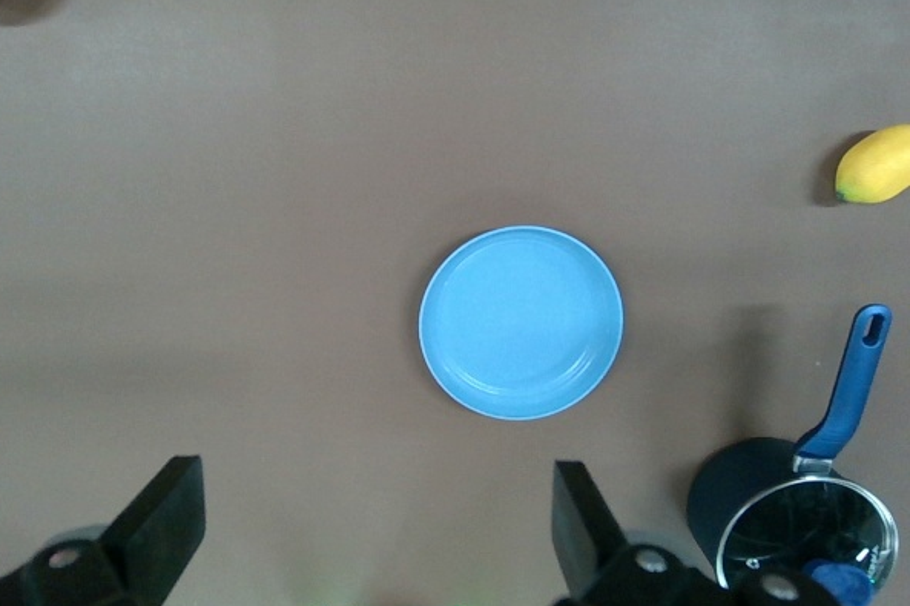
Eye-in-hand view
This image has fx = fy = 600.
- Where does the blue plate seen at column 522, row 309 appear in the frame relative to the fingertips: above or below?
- above
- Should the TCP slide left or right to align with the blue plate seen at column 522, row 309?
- right
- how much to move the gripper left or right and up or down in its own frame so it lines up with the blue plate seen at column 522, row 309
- 4.5 inches right, then 1.6 inches down
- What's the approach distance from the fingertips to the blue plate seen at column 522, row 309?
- 16.7 inches
